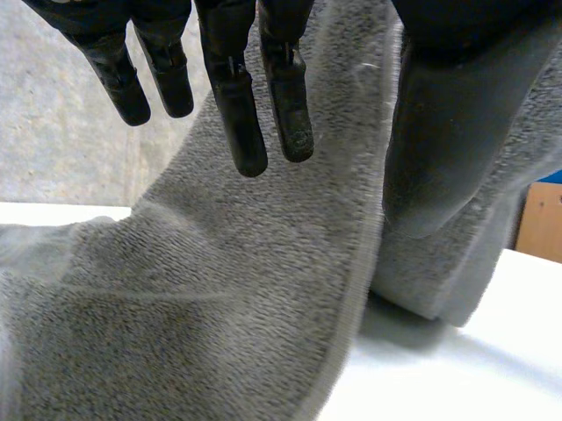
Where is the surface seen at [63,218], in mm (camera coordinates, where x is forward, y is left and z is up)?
(512, 326, -8)

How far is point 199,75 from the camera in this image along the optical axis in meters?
0.654

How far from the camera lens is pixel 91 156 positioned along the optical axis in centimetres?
60.2

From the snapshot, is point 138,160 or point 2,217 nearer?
point 2,217

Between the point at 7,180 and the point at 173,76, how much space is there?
56.4 cm

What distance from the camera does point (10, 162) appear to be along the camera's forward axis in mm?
554

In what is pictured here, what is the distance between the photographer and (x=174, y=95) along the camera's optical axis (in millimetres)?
163

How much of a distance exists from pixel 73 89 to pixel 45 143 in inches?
3.98

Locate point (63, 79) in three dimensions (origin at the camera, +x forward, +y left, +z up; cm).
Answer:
(56.4, 36.0, 22.2)

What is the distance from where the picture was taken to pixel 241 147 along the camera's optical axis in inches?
5.40

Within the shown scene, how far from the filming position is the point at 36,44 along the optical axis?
1.772ft

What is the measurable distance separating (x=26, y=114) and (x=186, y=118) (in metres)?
0.255

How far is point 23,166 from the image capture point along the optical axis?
562 millimetres

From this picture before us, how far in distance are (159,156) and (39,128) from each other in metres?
0.193

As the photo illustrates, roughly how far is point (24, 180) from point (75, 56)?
222mm

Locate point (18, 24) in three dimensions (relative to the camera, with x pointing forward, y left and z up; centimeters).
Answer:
(52.7, 40.5, 29.2)

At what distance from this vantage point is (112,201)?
2.064 feet

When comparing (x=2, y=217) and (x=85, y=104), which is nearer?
(x=2, y=217)

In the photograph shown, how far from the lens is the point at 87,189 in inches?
23.93

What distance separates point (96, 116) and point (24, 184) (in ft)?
0.534
